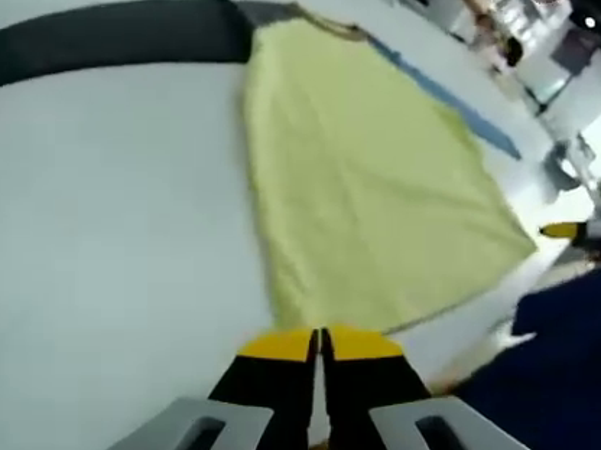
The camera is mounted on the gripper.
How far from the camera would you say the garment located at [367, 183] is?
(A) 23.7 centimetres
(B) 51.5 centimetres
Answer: A
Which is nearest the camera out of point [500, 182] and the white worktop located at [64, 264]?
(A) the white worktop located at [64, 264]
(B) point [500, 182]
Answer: A
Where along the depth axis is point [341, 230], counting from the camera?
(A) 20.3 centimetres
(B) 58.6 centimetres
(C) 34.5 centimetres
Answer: A
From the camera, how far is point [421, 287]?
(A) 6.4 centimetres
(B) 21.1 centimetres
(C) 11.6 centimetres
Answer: B
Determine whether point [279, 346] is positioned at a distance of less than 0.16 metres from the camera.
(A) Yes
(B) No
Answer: A
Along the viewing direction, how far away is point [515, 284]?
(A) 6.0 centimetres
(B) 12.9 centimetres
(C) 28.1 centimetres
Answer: C
